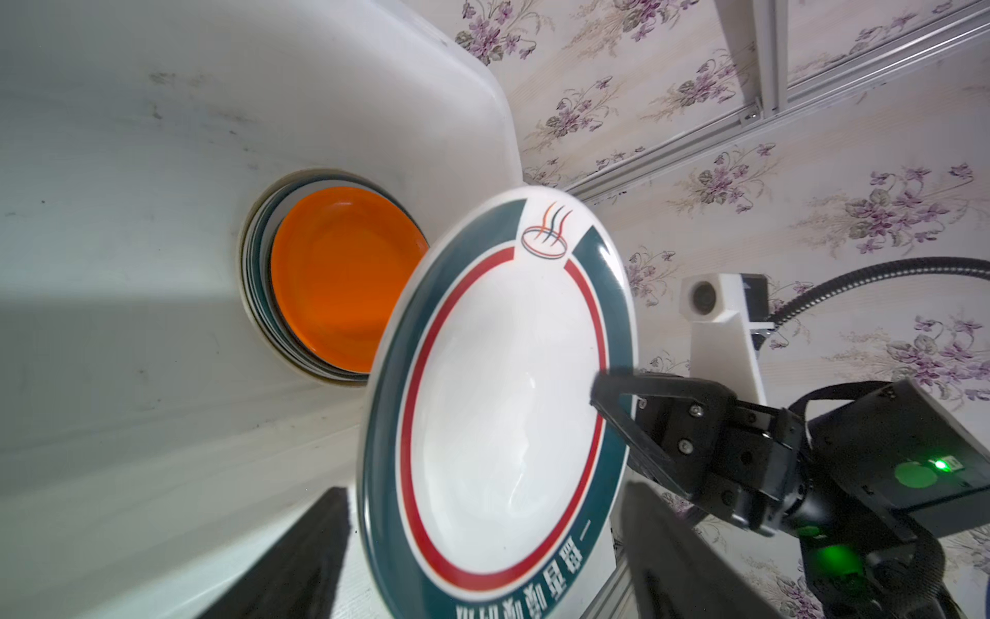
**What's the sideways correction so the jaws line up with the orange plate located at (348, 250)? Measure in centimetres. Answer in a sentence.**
In the left-right direction, the orange plate located at (348, 250) is displaced from the claw by 12 cm left.

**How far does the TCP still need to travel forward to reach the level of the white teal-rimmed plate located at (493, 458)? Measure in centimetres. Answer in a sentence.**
For the fingertips to be even with the white teal-rimmed plate located at (493, 458), the arm must advance 6 cm.

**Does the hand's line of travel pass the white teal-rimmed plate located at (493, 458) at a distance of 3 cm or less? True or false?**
False

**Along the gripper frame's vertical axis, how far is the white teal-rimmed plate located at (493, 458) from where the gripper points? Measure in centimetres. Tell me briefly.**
The gripper should go 5 cm down.

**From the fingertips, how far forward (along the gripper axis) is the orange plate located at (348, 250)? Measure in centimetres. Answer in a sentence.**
Along where the gripper points, the separation between its tips and the orange plate located at (348, 250) is 22 cm.

